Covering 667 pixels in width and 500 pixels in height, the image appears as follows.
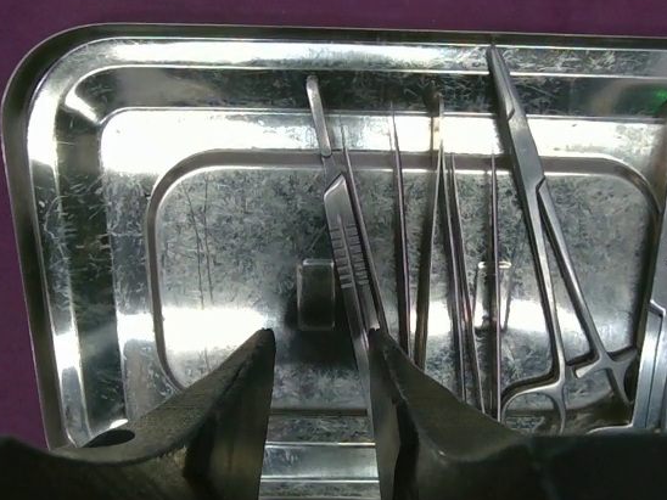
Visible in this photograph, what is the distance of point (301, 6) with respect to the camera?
143 mm

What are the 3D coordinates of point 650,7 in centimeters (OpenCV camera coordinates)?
(9.5, -7.3, 13.9)

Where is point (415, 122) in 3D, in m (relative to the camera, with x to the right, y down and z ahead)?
(0.026, -0.040, 0.149)

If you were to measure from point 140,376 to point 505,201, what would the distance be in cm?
14.2

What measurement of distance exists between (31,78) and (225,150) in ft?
0.206

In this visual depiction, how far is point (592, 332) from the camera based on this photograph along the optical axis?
0.525 feet

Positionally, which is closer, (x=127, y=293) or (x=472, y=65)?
(x=472, y=65)

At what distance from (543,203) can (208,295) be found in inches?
4.56

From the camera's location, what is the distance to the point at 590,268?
157 mm

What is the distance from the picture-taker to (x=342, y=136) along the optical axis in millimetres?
152

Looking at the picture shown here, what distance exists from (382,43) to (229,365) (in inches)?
4.04

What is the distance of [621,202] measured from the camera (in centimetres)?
15.2

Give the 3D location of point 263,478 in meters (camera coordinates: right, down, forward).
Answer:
(-0.027, 0.087, 0.179)

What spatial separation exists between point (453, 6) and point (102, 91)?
11.1 centimetres

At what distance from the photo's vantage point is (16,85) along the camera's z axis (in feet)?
0.489

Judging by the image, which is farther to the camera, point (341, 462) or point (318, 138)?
point (341, 462)

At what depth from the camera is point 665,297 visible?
154 millimetres

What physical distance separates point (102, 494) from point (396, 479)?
48 millimetres

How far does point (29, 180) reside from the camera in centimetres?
15.7

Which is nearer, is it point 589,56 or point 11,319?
point 589,56

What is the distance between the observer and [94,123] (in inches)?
6.05
